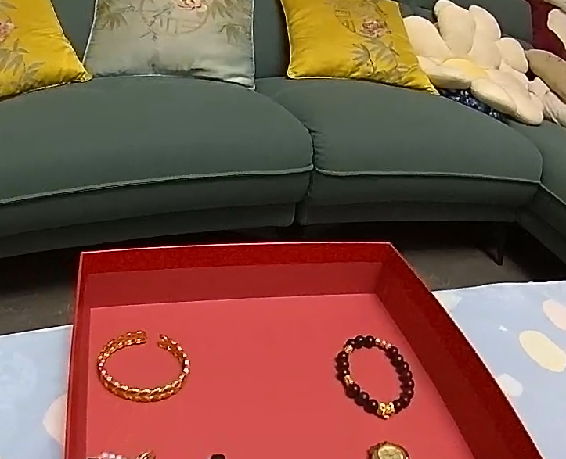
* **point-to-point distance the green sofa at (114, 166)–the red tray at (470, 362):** 65 cm.
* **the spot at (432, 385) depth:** 32 cm.
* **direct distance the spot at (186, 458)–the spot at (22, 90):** 99 cm.
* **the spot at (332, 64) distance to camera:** 123 cm.
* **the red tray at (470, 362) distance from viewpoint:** 28 cm.
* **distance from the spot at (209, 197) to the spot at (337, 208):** 29 cm.
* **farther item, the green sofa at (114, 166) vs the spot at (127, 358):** The green sofa at (114, 166).
